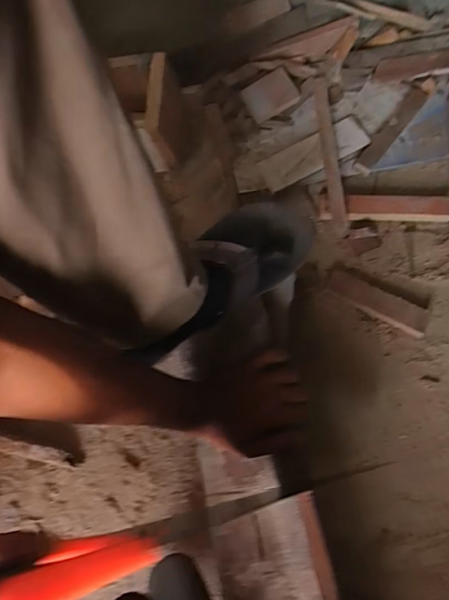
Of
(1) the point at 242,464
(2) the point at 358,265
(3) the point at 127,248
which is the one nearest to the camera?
(3) the point at 127,248

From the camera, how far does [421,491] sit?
1.754 ft

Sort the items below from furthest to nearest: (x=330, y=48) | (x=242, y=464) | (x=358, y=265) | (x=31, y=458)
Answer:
(x=330, y=48)
(x=358, y=265)
(x=31, y=458)
(x=242, y=464)

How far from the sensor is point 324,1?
26.55 inches

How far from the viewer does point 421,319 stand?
23.22 inches

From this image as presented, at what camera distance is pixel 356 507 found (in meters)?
0.528

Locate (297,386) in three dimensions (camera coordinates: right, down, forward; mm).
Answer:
(81, 95, 458)

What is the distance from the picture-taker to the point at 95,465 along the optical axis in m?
0.557

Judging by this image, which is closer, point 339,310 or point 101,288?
point 101,288

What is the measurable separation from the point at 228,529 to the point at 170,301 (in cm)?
27.0

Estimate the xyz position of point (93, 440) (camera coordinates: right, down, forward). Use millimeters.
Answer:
(-178, 191, 564)

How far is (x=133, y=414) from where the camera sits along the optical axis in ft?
1.165

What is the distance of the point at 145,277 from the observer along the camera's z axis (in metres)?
0.331

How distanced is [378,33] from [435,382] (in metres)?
0.584

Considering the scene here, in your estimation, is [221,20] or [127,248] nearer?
[127,248]

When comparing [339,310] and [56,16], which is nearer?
[56,16]

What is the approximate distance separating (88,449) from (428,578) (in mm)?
460

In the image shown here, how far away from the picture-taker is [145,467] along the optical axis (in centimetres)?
55.3

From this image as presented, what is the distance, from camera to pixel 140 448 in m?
0.561

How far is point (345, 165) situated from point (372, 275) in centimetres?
18.5

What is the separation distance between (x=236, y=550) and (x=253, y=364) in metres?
0.196

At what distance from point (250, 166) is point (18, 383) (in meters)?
0.517

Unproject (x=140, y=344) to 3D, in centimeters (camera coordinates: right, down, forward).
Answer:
(-8.2, 4.3, 40.4)
